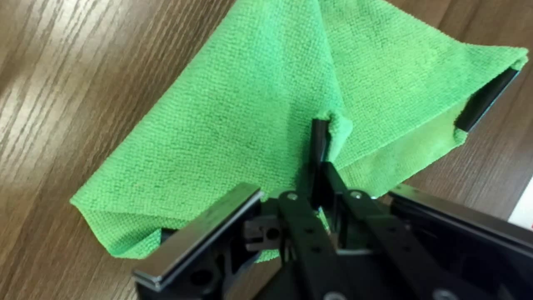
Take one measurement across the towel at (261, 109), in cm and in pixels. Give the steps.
True span ≈ 23.8 cm
Endpoints: (116, 148), (502, 46)
Span in the image = √((502 - 116)² + (148 - 46)²) = 399 px
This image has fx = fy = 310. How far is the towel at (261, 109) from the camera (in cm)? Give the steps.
Distance = focal length × true span / span in the image = 310 × 23.8 / 399 = 18.5 cm
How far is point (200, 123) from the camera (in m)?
0.159
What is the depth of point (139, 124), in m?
0.154
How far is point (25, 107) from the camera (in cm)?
15.0
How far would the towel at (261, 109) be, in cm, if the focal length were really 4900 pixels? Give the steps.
Distance = focal length × true span / span in the image = 4900 × 23.8 / 399 = 292.3 cm
